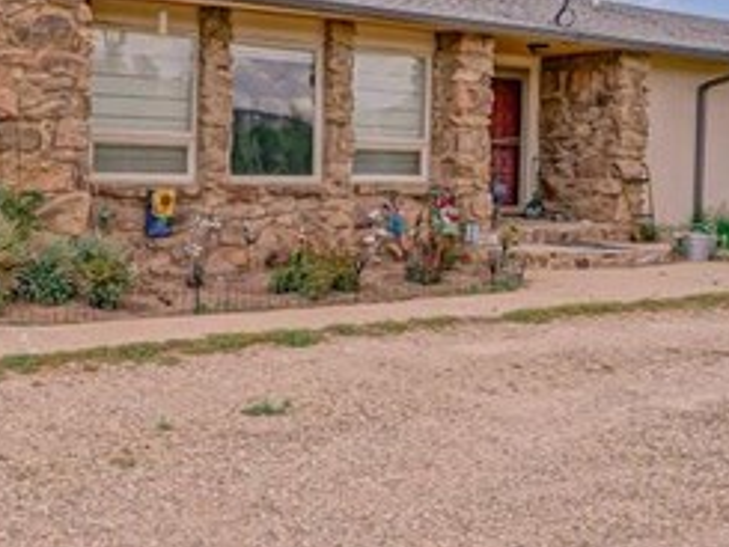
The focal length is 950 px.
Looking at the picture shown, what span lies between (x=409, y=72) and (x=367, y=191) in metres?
1.56

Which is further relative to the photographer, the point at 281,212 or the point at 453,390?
the point at 281,212

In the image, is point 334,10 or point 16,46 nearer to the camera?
point 16,46

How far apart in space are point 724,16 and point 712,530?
1892 cm

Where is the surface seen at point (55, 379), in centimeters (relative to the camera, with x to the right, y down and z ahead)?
(-176, 60, 526)

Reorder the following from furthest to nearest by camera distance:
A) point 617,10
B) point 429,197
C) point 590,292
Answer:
point 617,10 > point 429,197 > point 590,292

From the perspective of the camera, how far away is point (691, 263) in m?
12.6

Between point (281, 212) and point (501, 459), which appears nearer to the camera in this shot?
point (501, 459)

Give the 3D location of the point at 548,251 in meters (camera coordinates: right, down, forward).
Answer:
(2.13, -0.29, 11.69)

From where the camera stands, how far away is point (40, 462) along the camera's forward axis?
3889 millimetres

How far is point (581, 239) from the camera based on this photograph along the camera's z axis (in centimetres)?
1294

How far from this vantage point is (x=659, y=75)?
14.0m

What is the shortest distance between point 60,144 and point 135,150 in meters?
1.31

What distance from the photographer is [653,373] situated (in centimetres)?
621

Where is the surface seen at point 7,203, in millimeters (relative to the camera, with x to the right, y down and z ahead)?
(-3061, -600, 7817)

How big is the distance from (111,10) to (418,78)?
12.9 ft

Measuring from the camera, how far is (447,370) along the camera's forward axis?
5973mm

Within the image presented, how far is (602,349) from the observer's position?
6843mm

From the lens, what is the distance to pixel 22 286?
7273 mm

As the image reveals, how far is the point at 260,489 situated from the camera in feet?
12.3

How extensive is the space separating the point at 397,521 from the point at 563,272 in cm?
815

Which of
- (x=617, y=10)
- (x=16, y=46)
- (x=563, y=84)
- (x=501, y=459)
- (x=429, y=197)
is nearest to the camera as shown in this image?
(x=501, y=459)

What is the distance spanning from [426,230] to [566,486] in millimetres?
7104
